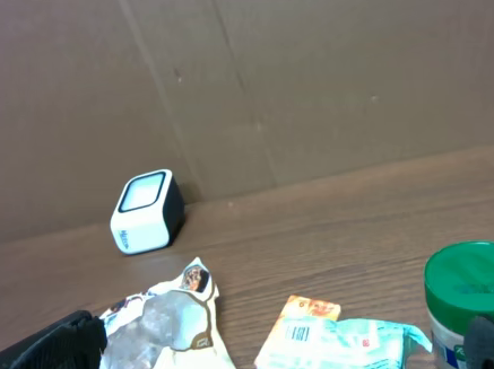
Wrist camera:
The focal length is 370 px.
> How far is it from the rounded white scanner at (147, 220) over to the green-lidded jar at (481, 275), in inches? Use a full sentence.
The 3D distance between the rounded white scanner at (147, 220) and the green-lidded jar at (481, 275) comes to 18.2 inches.
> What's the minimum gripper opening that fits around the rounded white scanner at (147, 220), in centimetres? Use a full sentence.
The rounded white scanner at (147, 220) is approximately 11.7 centimetres in width.
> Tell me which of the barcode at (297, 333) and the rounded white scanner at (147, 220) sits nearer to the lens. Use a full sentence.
Comparing how far the barcode at (297, 333) and the rounded white scanner at (147, 220) are from the camera, the nearer is the barcode.
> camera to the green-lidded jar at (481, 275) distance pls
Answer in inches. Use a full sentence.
The range from the camera to the green-lidded jar at (481, 275) is 9.0 inches.
